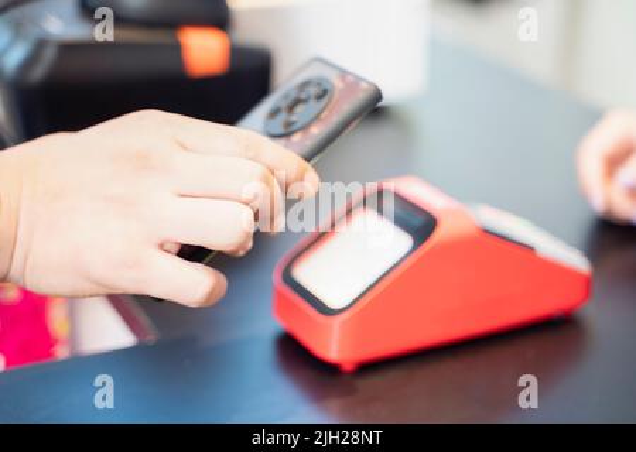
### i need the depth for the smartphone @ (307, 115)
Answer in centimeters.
63.8 cm.

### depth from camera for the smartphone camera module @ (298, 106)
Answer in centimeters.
64.7 cm.

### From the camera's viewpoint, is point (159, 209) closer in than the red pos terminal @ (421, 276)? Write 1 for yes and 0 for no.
1

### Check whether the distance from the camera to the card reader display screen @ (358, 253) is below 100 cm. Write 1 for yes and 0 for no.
1

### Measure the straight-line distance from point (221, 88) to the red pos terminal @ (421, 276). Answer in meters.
0.141 m.

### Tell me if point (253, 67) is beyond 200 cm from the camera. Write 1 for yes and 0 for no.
0

